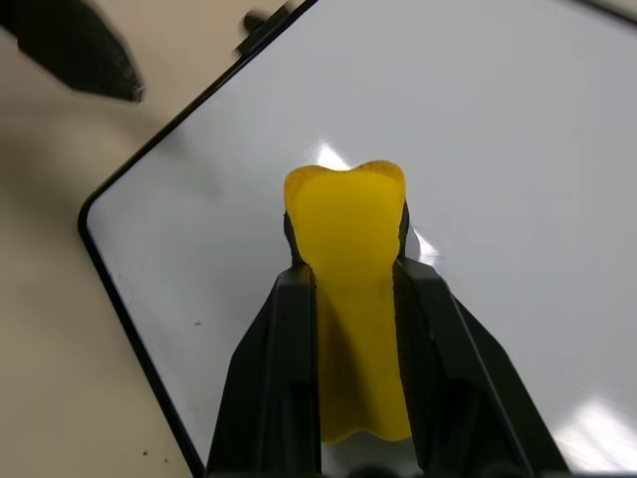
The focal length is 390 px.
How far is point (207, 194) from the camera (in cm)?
15.5
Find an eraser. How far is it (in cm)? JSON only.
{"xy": [347, 250], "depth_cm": 9.7}
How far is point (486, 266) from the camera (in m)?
0.120
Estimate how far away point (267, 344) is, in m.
0.069
